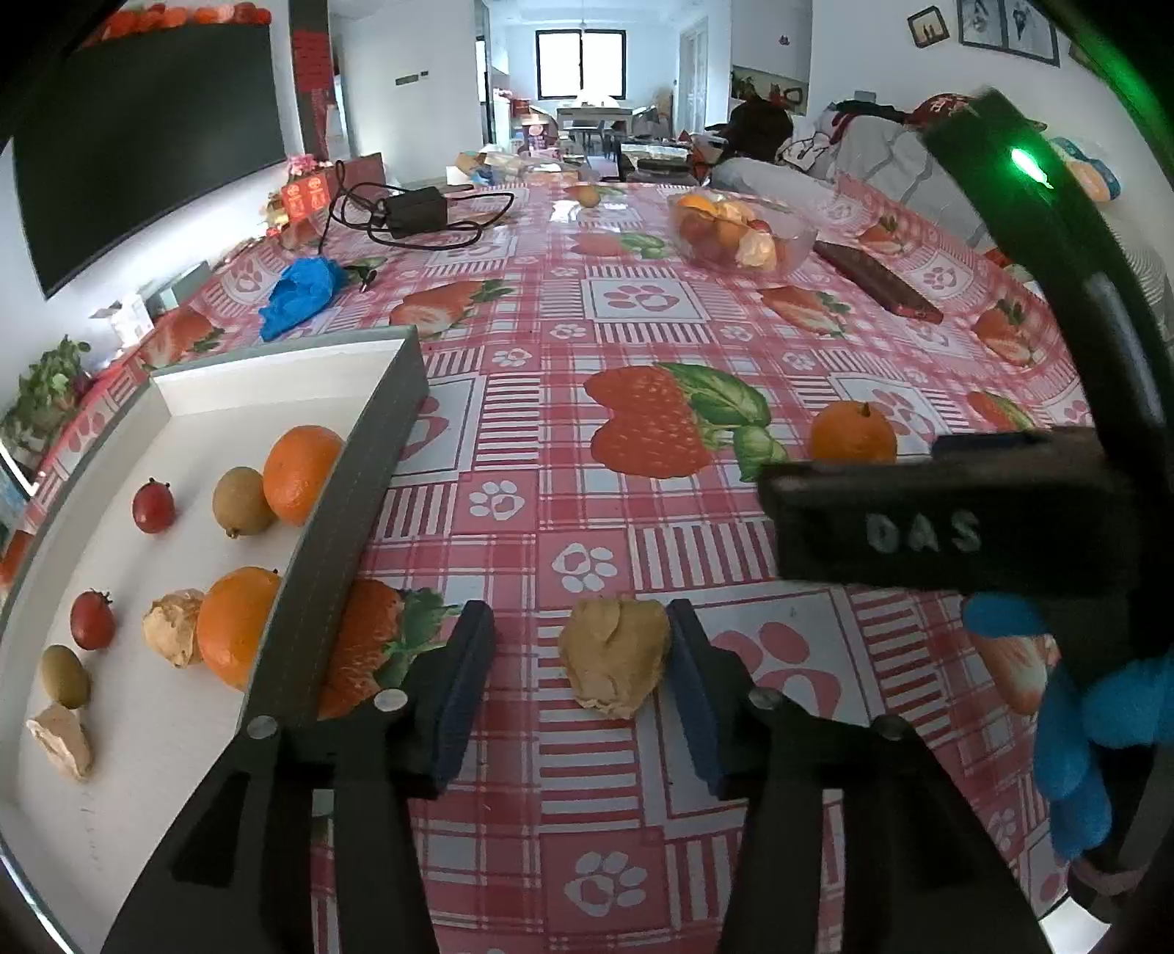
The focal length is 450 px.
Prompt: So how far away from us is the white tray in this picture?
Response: The depth at the white tray is 19.2 centimetres.

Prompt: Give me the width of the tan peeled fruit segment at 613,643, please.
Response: The physical width of the tan peeled fruit segment at 613,643 comes out to 2.6 centimetres.

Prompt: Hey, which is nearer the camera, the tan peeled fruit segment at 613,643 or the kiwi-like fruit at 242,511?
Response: Of the kiwi-like fruit at 242,511 and the tan peeled fruit segment at 613,643, the one nearer the lens is the tan peeled fruit segment.

